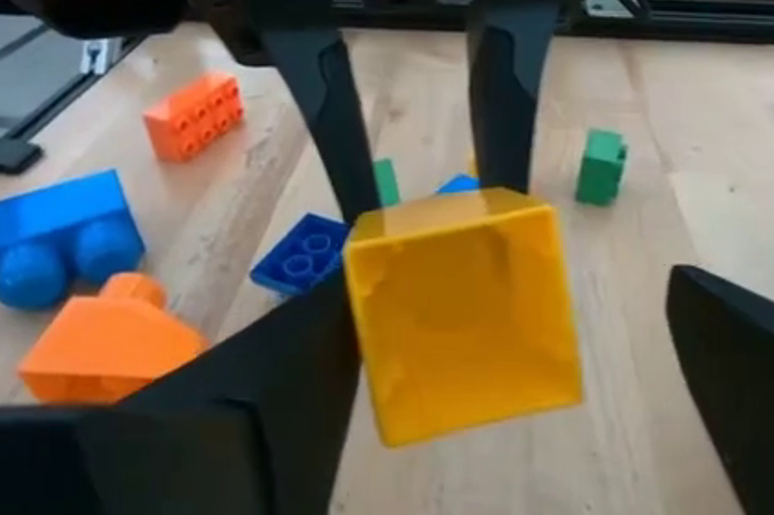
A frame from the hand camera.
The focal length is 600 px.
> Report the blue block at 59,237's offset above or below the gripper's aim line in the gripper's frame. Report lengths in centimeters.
6.1 centimeters down.
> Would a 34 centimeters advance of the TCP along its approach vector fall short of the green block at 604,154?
No.
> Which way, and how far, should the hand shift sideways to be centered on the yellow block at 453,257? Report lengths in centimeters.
1.2 centimeters to the left.
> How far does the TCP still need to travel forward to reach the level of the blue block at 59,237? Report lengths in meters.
0.151 meters.
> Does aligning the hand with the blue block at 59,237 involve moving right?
No.
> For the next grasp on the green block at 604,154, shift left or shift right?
Right.
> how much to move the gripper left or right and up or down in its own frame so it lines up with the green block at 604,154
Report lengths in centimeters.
6.6 centimeters to the right; 4.2 centimeters down.
